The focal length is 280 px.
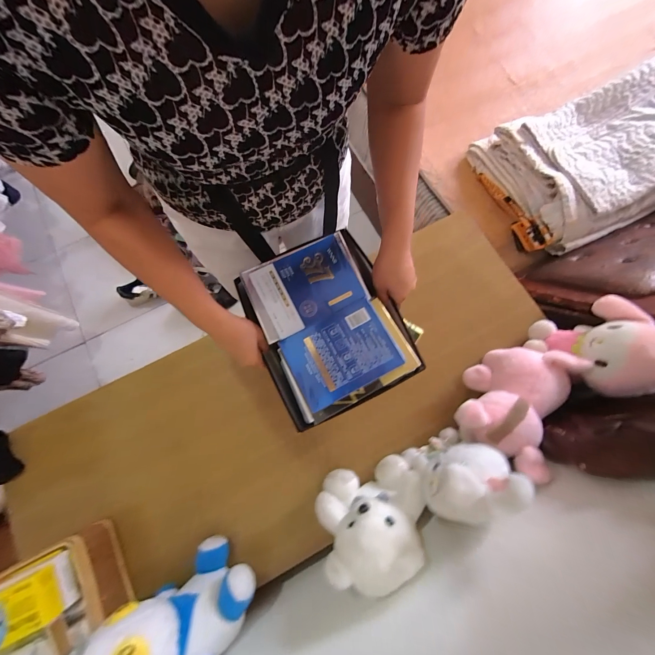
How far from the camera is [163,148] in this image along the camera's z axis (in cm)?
23.8

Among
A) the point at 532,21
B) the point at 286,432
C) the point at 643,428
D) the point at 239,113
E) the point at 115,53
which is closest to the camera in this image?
the point at 115,53

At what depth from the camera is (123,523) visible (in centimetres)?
58.5

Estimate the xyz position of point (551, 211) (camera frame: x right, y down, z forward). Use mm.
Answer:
(596, -310, 759)

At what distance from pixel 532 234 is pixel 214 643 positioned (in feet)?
3.565

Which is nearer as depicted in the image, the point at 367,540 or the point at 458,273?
the point at 367,540

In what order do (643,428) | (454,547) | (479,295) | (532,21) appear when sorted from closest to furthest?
(643,428)
(454,547)
(479,295)
(532,21)

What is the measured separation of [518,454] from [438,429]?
150 millimetres

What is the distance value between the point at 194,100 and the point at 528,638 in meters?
0.593

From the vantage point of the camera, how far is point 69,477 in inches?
23.67

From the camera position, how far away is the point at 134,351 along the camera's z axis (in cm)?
124.2

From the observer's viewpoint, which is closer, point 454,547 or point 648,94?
point 454,547

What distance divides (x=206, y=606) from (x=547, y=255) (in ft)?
3.640

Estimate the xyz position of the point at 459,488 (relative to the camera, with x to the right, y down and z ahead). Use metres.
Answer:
(0.171, 0.209, 0.369)

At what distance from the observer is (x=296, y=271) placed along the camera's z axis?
0.460 meters

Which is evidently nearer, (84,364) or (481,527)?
(481,527)

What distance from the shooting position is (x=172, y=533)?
0.576m

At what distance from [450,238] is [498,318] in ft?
0.799

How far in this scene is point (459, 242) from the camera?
74.7 cm

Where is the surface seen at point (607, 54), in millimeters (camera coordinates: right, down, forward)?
(1006, -980, 1022)

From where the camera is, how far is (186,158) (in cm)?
25.1

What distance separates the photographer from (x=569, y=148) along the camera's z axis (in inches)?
30.80

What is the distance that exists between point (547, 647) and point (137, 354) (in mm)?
1432
